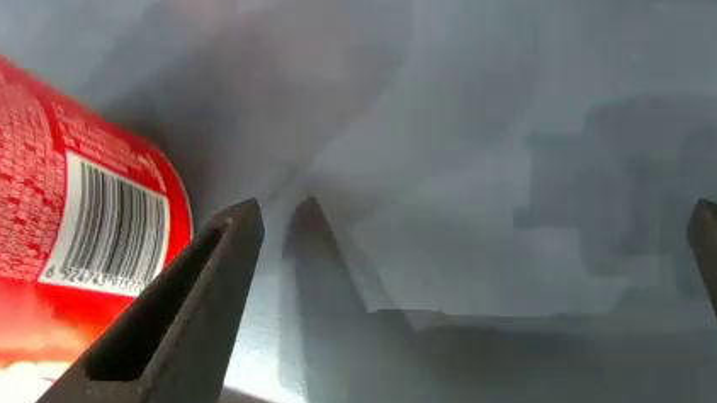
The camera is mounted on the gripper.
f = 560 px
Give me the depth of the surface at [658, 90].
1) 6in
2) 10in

1) 6in

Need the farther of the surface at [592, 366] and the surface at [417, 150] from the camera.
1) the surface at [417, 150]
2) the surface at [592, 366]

1) the surface at [417, 150]

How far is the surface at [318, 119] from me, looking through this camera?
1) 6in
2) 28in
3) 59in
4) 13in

1) 6in

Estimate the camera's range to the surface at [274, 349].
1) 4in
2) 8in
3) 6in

3) 6in

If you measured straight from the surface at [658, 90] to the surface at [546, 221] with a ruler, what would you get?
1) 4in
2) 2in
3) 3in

2) 2in

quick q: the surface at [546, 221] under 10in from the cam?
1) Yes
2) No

1) Yes

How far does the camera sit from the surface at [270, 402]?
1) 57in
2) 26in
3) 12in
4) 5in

4) 5in

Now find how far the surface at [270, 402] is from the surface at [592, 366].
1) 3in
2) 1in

1) 3in

